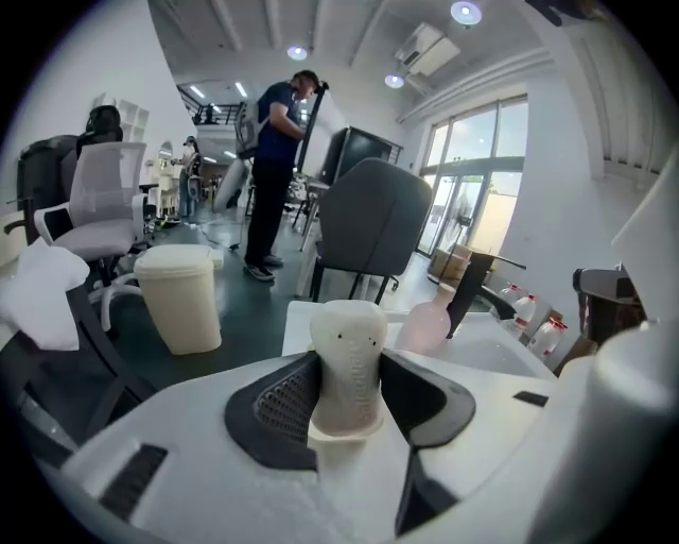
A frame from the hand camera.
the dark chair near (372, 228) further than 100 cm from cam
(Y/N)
N
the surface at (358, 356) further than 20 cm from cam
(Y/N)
N
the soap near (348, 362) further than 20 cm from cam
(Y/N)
N
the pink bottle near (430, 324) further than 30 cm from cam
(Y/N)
N
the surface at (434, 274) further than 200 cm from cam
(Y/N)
Y
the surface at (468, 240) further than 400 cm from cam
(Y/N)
N
